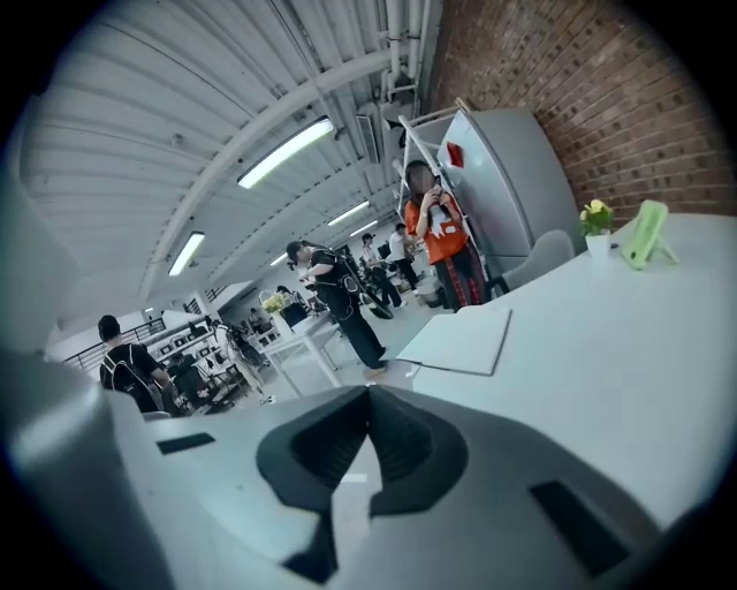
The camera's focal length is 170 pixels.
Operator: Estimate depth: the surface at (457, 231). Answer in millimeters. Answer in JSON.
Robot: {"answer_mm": 1107}
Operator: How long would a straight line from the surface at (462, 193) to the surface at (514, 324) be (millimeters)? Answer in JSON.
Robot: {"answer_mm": 1176}
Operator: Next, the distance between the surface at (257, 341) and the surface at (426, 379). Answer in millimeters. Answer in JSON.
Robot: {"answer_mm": 4714}
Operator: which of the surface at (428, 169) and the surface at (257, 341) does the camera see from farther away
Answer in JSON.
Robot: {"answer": "surface at (257, 341)"}
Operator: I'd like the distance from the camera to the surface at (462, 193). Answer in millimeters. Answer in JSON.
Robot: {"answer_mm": 1074}
